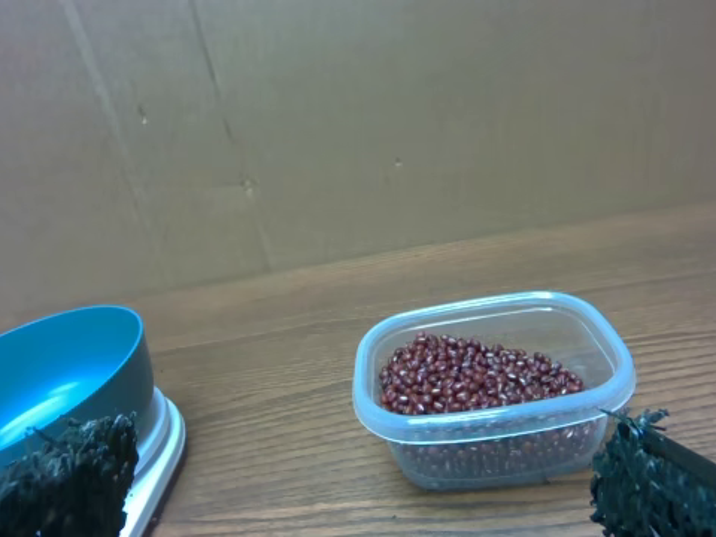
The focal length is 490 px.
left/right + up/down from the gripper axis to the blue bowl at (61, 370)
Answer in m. left by 0.257 meters; down by 0.168 meters
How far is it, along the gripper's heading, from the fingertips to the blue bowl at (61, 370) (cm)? 24.7 centimeters
